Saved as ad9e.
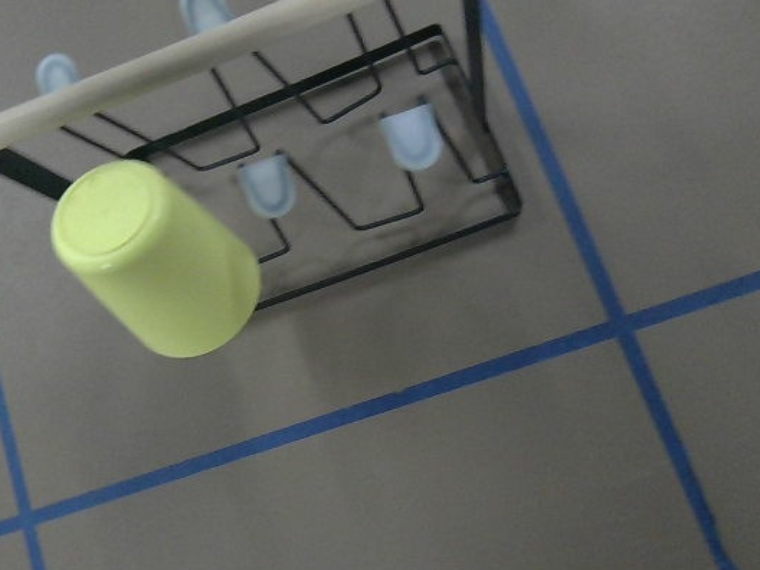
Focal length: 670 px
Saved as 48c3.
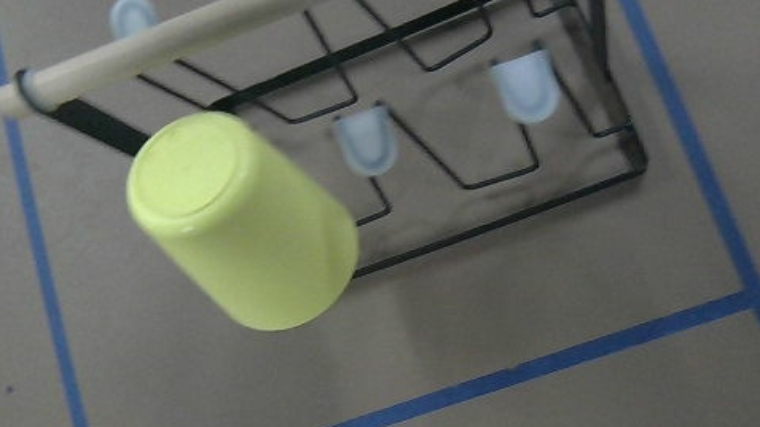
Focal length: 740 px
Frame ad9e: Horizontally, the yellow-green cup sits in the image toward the left.
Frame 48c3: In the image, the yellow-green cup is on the left.
